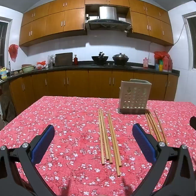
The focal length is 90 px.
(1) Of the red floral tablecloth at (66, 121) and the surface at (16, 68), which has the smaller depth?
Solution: the red floral tablecloth at (66, 121)
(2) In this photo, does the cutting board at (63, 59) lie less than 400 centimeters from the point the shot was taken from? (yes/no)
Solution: yes
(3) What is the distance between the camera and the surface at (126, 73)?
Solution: about 146.8 centimeters
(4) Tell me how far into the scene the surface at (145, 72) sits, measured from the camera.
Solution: about 145.9 centimeters
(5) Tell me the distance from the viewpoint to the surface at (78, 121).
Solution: about 34.0 centimeters
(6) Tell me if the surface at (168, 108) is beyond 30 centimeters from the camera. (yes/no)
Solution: yes
